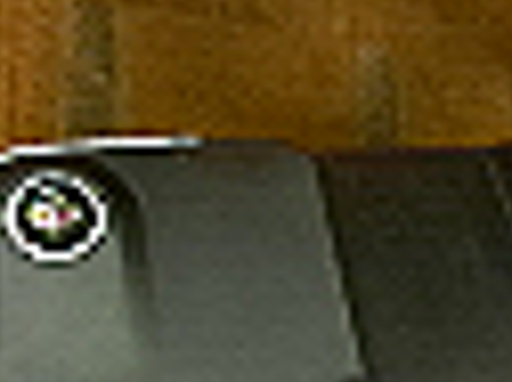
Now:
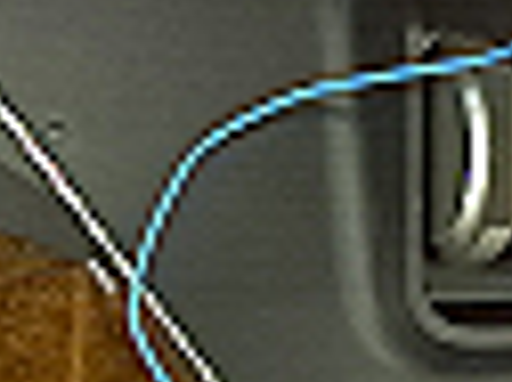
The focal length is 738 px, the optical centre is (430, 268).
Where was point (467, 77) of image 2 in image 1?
out of view
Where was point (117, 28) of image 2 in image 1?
out of view
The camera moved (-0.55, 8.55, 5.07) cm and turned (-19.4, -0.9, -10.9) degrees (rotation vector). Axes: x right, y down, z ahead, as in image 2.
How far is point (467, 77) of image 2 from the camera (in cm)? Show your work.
Match in image 1: out of view, so can't triangulate
Depth ~ 36.0 cm
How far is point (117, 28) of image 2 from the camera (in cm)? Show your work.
Match in image 1: out of view, so can't triangulate
Depth ~ 37.5 cm
